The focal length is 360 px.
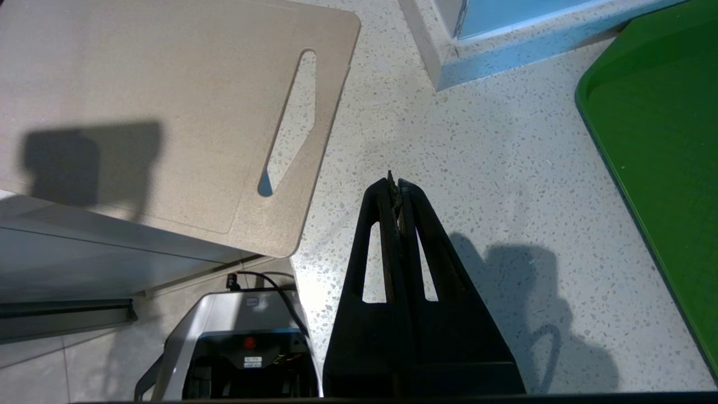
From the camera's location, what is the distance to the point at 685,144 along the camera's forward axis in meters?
0.289

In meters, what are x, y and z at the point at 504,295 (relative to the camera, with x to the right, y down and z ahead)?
(0.111, 0.071, 0.277)

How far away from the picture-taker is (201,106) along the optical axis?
30.5 centimetres

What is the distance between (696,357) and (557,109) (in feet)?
0.693

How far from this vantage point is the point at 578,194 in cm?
29.0

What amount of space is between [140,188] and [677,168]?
1.417ft

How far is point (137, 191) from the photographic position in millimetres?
289

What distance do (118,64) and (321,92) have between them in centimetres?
19.1

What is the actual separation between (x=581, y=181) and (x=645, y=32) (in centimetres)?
12.5

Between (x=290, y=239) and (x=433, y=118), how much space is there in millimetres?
159

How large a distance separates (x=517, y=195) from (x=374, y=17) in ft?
0.681

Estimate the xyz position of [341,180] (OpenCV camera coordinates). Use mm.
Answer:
(-16, -19, 306)

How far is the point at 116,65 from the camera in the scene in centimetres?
33.0

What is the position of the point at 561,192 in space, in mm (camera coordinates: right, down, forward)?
(163, -9, 292)

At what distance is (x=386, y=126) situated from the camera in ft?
1.028

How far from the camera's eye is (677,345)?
0.855 feet

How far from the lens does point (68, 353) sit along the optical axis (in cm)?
105.6

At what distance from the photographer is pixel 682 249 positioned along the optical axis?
0.893 feet
